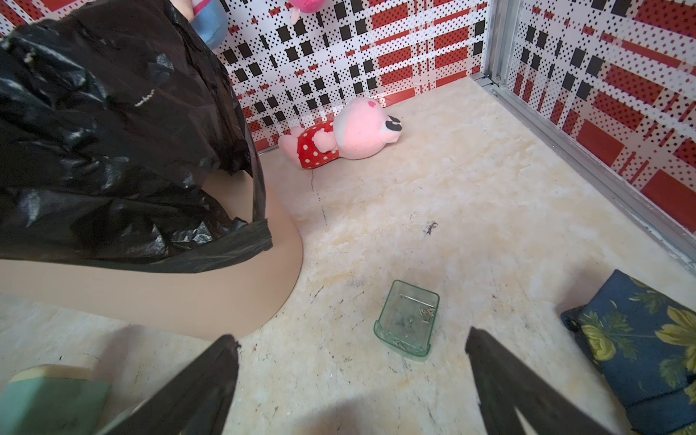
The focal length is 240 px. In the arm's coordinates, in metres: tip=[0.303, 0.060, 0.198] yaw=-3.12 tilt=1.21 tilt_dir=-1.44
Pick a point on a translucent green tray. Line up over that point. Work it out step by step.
Translucent green tray: pixel (404, 323)
Going straight down, the gripper lands at: (407, 409)
Error right in the image ~ 0.008 m
Error up in the image ~ 0.072 m
Image right, in the arm's axes = (cos(yaw), sin(yaw)) = (cos(-3.12), sin(-3.12)) = (-1.000, -0.022)
Image up, in the arm's axes = (-sin(yaw), cos(yaw)) = (0.022, -1.000)
Move = error right * image right + error up * image up = 0.008 * (-1.000, -0.022) + 0.072 * (0.022, -1.000) = (-0.006, -0.072) m
New position = tip + move = (0.303, 0.060) + (-0.006, -0.072) = (0.297, -0.012) m
Distance to move = sqrt((-0.006)**2 + (-0.072)**2) = 0.072 m
Lined up before moving (within 0.02 m)? 0.072 >= 0.02, so no
